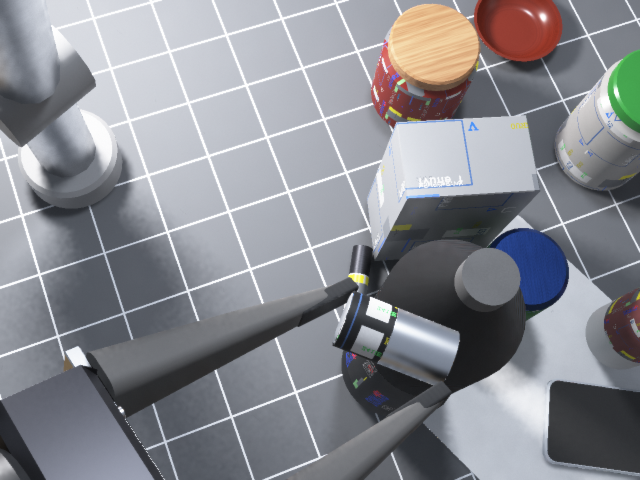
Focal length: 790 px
the battery located at (396,339) depth estimate: 334 mm.
the bottle located at (451,305) distance to camera: 419 mm.
lens-to-bowl located at (518,27) distance: 804 mm.
camera-nearest of point (565,409) and the box located at (450,182): The box located at (450,182).
